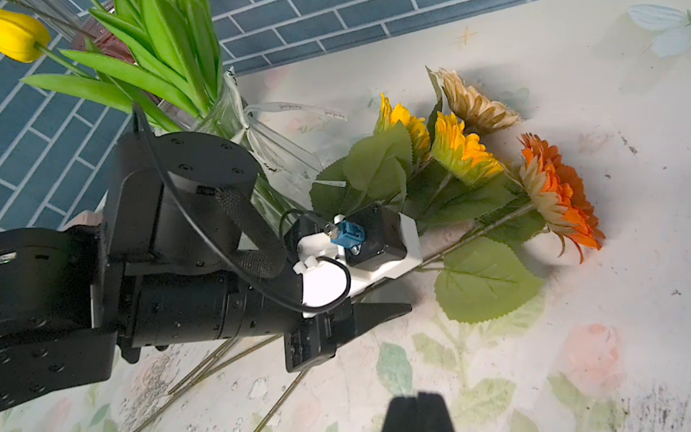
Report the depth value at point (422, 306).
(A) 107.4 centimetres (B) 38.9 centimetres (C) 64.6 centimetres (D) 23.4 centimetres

(B) 38.9 centimetres

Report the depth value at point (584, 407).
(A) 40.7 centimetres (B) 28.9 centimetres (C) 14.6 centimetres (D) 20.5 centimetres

(B) 28.9 centimetres

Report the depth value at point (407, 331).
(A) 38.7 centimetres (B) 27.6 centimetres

(A) 38.7 centimetres

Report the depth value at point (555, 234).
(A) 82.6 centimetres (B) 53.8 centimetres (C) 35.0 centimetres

(C) 35.0 centimetres

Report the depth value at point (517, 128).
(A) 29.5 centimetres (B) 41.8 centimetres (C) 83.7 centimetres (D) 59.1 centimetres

(B) 41.8 centimetres

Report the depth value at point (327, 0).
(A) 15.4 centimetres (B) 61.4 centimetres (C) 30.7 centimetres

(B) 61.4 centimetres

